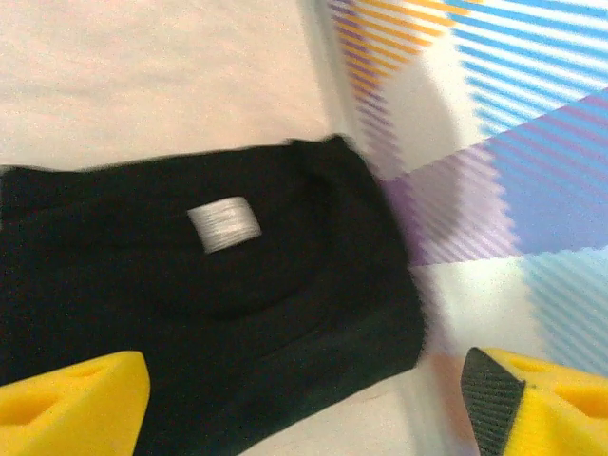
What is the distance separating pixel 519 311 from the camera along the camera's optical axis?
273mm

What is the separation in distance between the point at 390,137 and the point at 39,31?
0.911 ft

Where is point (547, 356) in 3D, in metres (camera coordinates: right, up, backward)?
(0.175, -0.090, -0.261)

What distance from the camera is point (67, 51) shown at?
0.23 metres

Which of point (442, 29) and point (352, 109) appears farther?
point (352, 109)

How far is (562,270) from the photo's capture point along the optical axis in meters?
0.24

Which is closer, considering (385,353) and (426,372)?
(385,353)

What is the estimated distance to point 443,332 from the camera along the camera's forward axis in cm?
34.4

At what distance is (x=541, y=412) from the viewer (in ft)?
0.21

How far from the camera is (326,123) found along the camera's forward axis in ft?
1.00

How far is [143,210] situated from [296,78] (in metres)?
0.16

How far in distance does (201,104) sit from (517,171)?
223 millimetres

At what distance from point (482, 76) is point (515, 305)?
0.17 m

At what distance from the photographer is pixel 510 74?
242 mm

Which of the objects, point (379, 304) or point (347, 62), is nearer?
point (379, 304)

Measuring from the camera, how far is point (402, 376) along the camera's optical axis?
0.30m

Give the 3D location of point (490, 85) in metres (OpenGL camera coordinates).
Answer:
(0.132, 0.099, -0.255)
